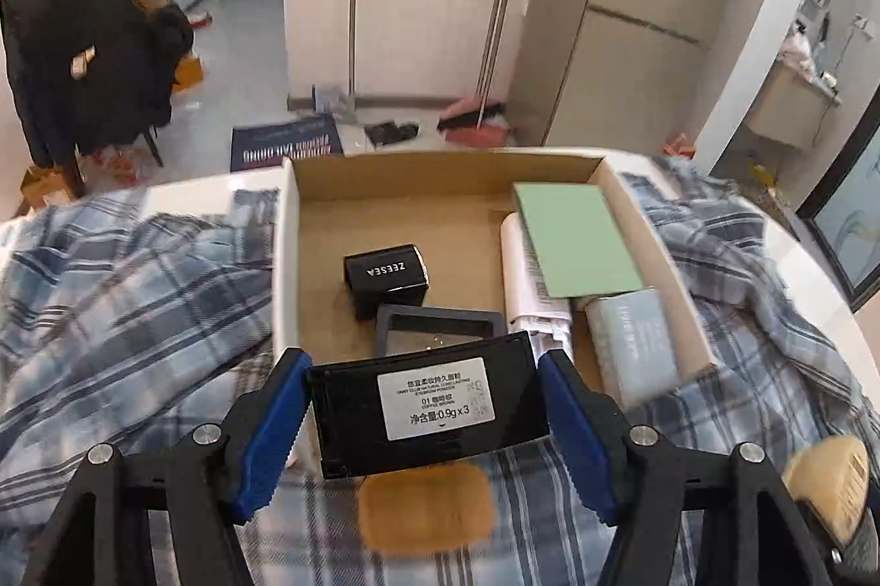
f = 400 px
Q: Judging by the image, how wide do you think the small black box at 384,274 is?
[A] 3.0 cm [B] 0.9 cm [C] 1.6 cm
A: [A]
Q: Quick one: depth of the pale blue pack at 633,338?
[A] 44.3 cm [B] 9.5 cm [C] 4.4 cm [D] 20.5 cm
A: [D]
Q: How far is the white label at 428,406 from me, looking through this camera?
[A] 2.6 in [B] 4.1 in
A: [B]
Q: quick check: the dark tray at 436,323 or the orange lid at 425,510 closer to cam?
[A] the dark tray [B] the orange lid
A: [B]
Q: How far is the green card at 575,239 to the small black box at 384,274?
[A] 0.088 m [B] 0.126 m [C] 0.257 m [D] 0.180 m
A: [B]
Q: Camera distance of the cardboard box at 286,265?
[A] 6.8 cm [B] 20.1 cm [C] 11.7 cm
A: [B]
